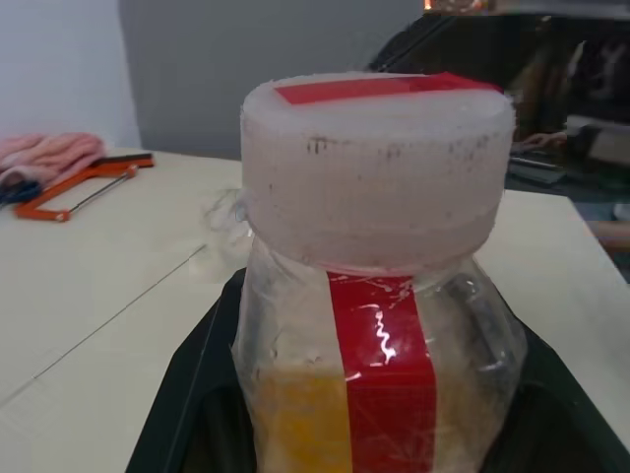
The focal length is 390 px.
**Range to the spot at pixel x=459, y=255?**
0.061 m.

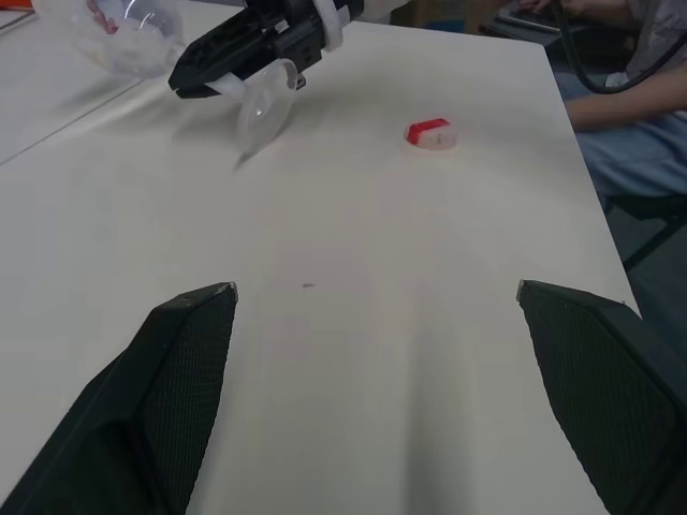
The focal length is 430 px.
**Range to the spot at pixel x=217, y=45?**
0.265 m.

